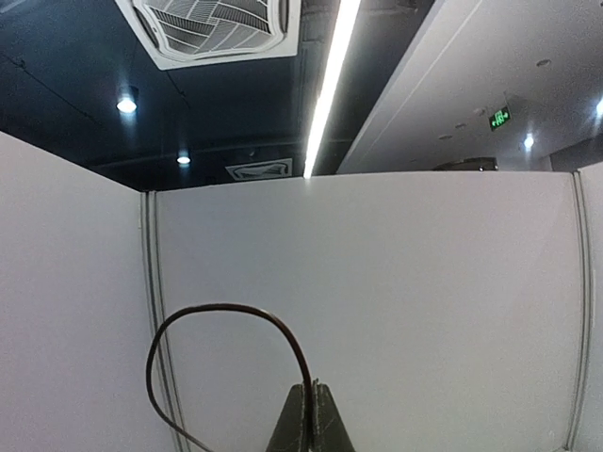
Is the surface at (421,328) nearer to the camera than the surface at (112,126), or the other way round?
the surface at (421,328)
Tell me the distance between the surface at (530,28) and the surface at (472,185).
56.0 inches
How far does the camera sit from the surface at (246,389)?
25.6 inches
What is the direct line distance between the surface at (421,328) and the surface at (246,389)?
16.8 inches
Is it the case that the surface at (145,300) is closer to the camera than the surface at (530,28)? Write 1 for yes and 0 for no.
1
